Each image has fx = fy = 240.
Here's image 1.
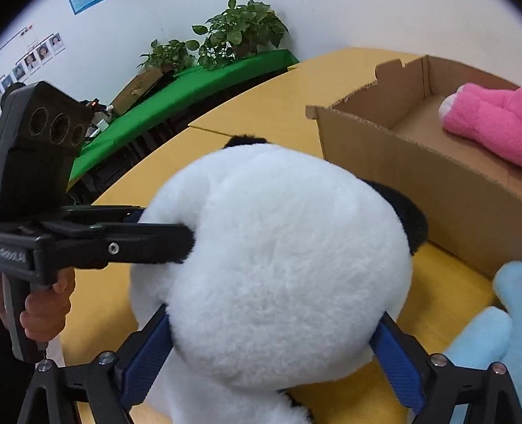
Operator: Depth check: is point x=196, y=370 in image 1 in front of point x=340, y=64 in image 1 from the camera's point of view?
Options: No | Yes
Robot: Yes
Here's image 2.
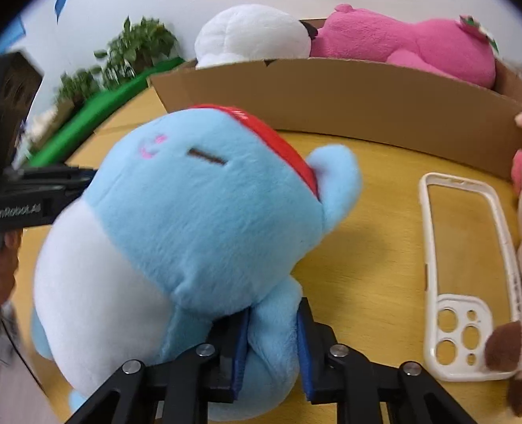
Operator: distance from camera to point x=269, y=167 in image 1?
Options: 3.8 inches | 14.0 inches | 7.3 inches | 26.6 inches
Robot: 3.8 inches
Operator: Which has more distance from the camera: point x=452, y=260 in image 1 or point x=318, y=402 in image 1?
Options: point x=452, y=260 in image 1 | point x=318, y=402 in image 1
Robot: point x=452, y=260 in image 1
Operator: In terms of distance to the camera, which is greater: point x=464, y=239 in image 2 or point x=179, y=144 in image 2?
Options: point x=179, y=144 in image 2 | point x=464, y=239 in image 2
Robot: point x=464, y=239 in image 2
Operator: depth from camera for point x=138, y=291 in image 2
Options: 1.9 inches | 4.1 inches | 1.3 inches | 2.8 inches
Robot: 2.8 inches
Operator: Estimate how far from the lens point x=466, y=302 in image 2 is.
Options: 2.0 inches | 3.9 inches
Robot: 3.9 inches
